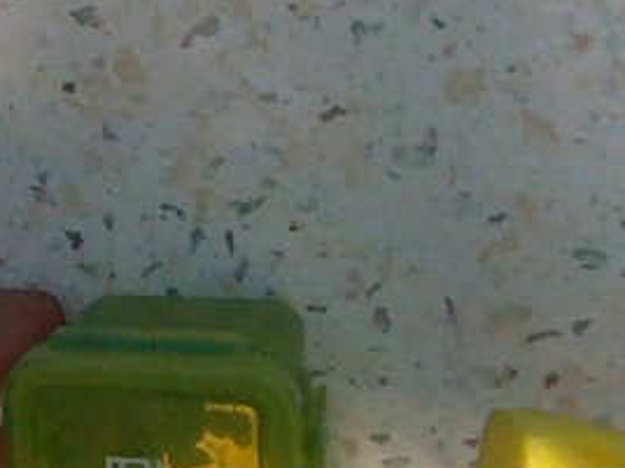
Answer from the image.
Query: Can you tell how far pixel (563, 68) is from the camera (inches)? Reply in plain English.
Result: From the lens, pixel (563, 68) is about 3.9 inches away.
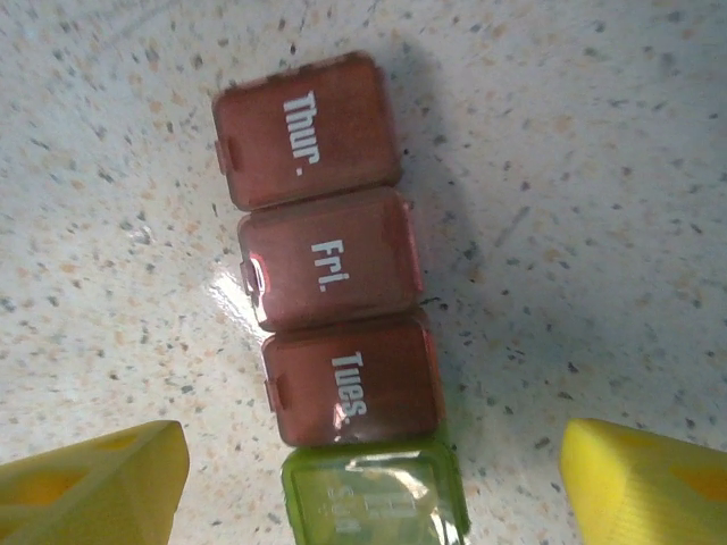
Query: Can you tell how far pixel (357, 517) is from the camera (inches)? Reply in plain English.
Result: From the lens, pixel (357, 517) is about 4.1 inches away.
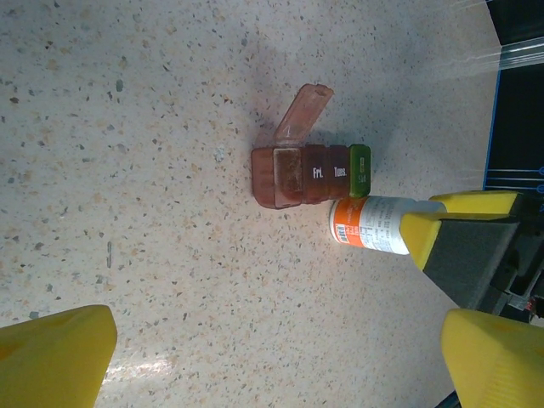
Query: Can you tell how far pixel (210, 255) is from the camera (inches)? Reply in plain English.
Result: From the lens, pixel (210, 255) is about 7.7 inches away.
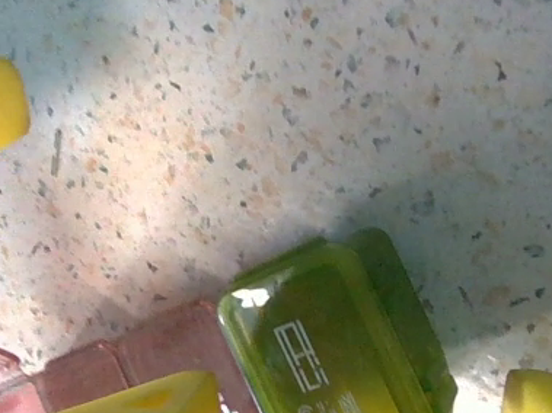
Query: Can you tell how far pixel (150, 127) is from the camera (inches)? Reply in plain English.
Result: From the lens, pixel (150, 127) is about 5.3 inches away.
